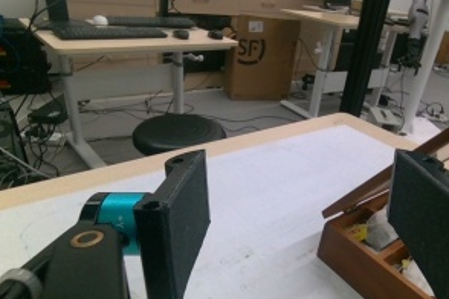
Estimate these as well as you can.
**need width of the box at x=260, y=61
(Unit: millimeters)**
I'd estimate 531 mm.

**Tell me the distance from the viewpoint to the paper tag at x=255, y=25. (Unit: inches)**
The camera is 96.2 in from the paper tag at x=255, y=25.

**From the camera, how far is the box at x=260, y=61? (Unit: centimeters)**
It's roughly 260.3 cm from the lens.

